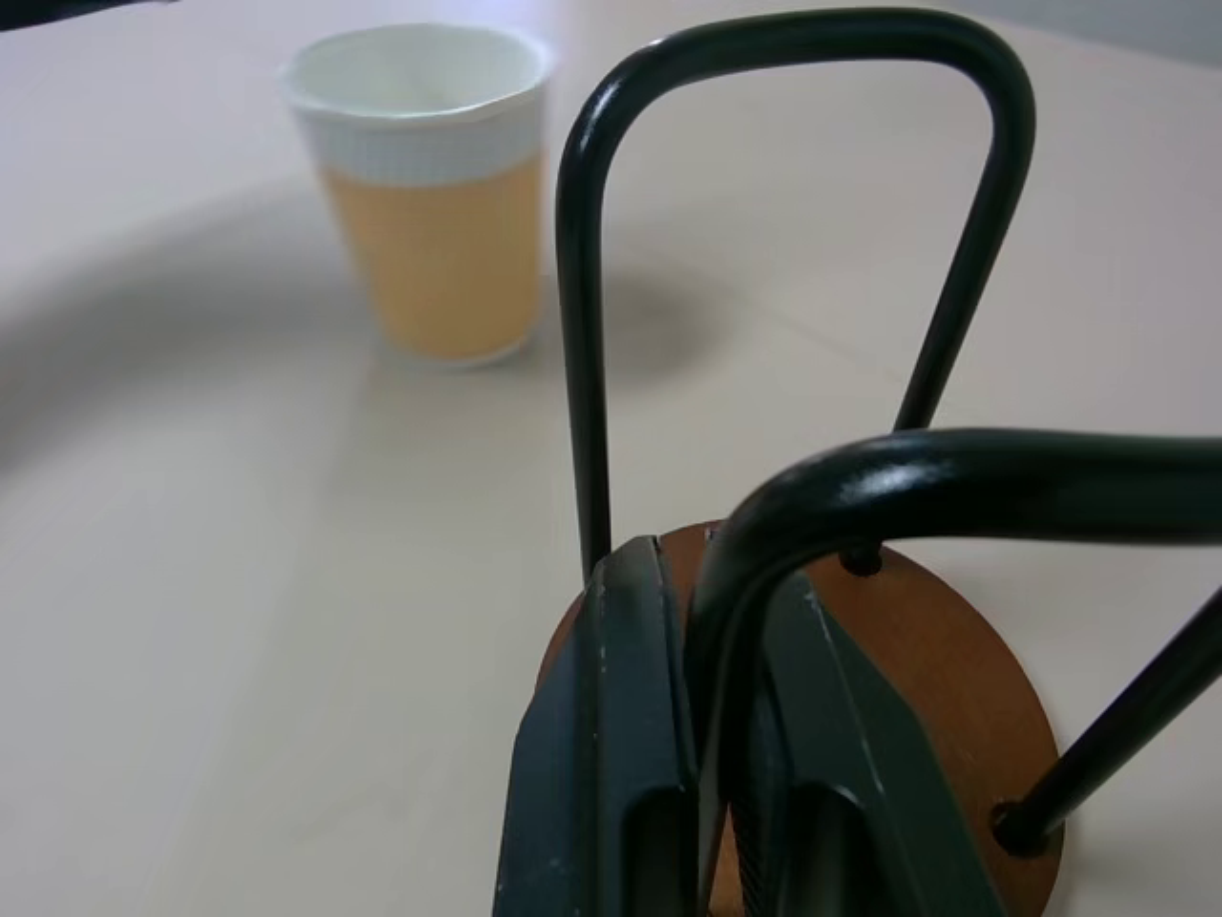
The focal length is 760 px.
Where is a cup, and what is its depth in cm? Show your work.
Position in the image: (417, 85)
Endpoints: (324, 188), (542, 197)
Apparent size = √((542 − 324)² + (197 − 188)²) = 218 px
Real size ≈ 6.3 cm
Distance from the camera = focal length × real size / apparent size = 760 × 6.3 / 218 = 22.0 cm
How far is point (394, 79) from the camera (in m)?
0.237
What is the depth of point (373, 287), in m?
0.243
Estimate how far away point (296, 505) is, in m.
0.208
